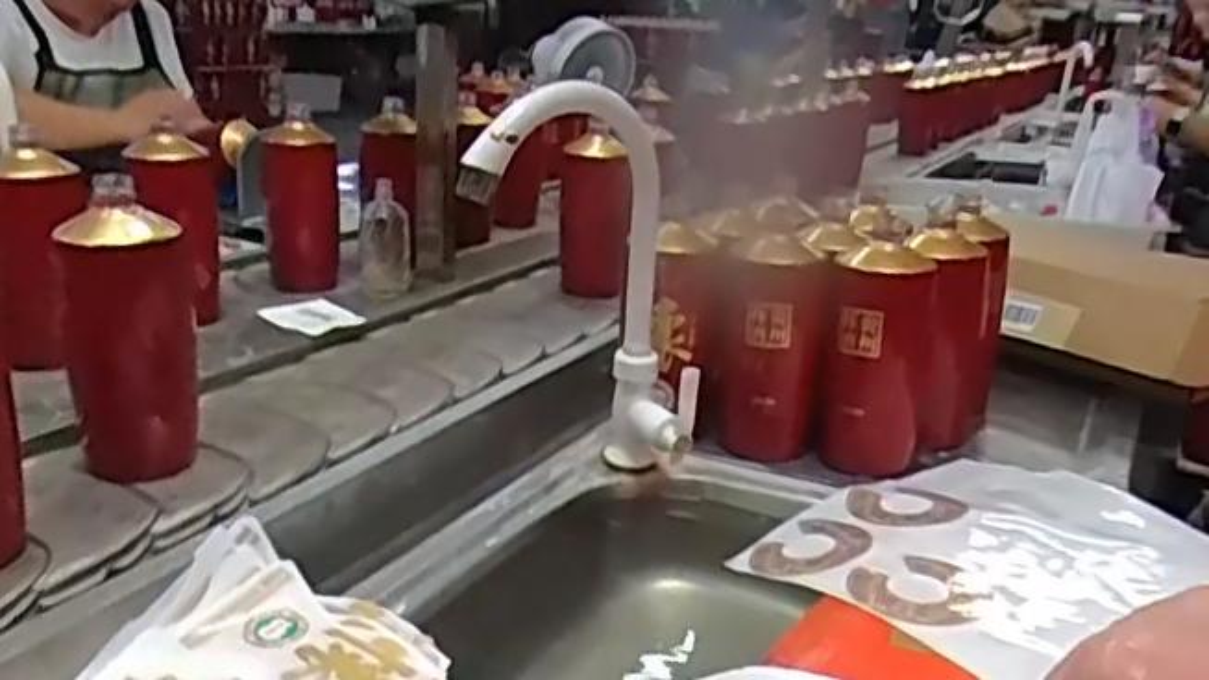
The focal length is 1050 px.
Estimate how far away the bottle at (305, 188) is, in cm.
114.7
